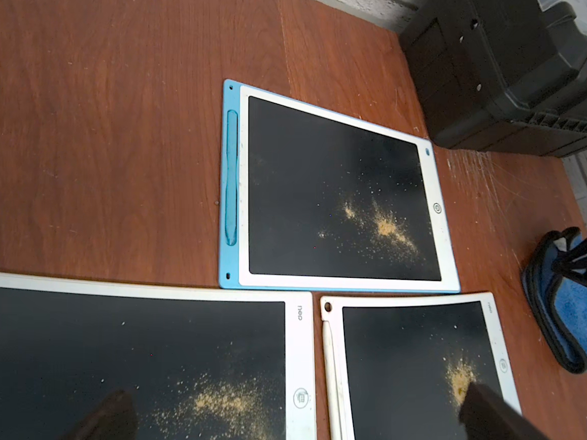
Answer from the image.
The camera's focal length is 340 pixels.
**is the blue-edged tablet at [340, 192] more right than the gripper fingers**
Yes.

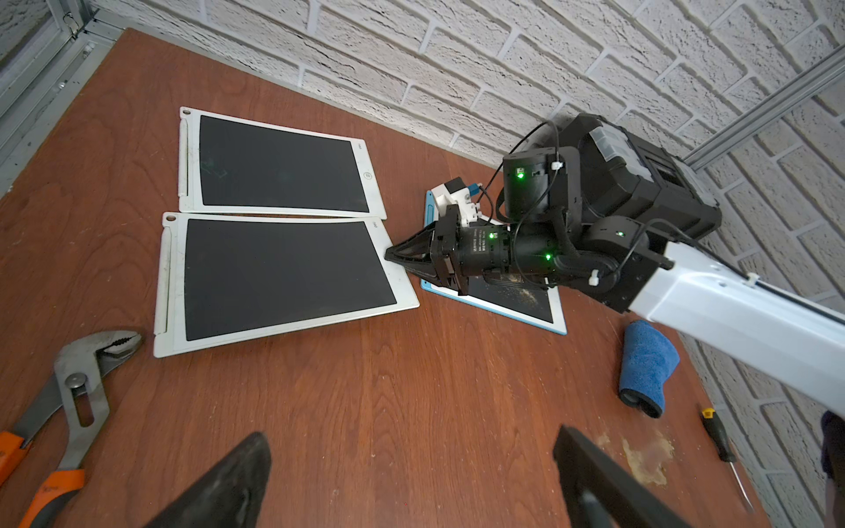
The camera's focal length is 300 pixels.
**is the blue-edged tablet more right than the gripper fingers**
Yes.

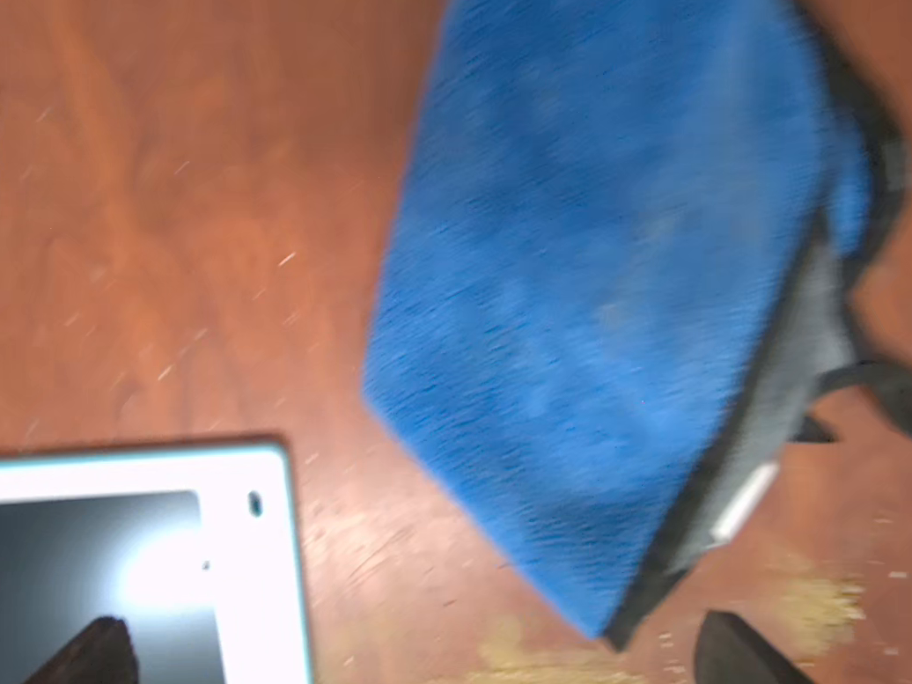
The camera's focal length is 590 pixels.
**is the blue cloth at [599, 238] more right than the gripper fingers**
Yes.

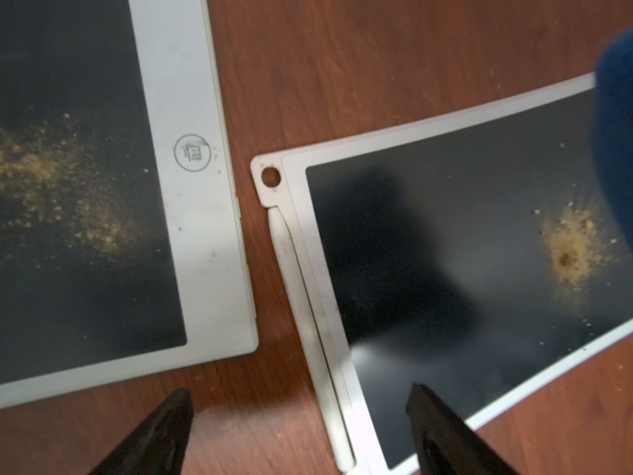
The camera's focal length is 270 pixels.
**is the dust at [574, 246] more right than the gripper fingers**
Yes.

